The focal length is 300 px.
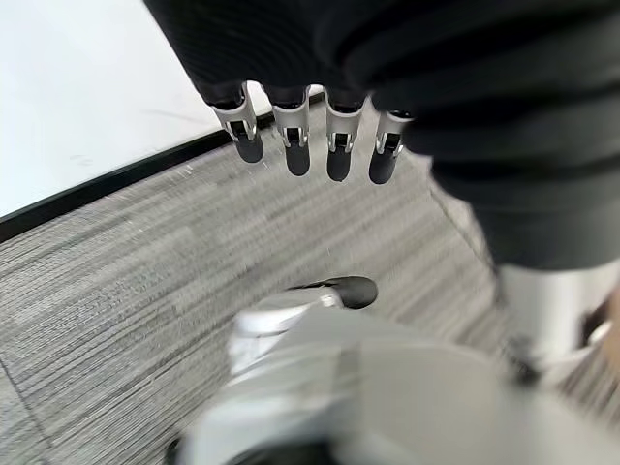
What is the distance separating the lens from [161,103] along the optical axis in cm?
50.4

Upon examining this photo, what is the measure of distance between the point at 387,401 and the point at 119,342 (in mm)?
529

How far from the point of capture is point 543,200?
6.7 centimetres

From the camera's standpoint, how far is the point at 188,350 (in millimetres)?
543

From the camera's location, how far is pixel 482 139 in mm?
61

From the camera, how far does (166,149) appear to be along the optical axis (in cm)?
60.6

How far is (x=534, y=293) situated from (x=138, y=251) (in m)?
0.62

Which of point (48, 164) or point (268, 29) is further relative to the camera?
point (48, 164)

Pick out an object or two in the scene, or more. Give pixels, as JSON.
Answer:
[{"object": "floor", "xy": [146, 271]}]

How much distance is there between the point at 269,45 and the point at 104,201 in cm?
64.4

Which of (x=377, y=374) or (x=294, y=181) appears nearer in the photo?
(x=377, y=374)

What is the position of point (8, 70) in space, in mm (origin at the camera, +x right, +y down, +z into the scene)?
(-344, -200, 330)

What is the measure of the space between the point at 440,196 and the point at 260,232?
0.47 meters

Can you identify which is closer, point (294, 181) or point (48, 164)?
point (48, 164)

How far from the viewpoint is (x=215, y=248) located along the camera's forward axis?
600mm

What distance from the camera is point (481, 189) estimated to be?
7.1cm

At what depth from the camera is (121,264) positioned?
552 millimetres

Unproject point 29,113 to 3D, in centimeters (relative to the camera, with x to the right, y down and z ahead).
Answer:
(-37.4, -17.7, 39.1)
